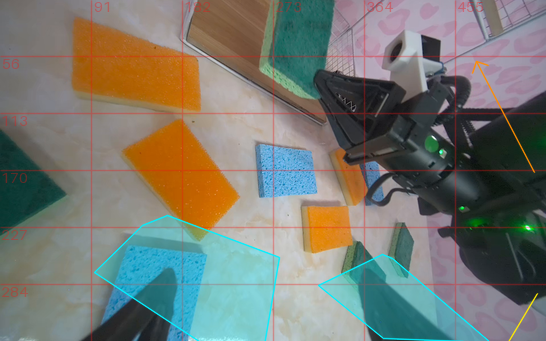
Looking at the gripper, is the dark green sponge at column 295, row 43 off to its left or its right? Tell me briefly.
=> Right for the dark green sponge at column 295, row 43.
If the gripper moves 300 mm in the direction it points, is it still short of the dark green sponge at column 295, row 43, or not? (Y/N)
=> N.
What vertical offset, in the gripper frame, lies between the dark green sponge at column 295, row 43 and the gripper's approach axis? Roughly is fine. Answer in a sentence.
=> Moving 107 mm up aligns it.
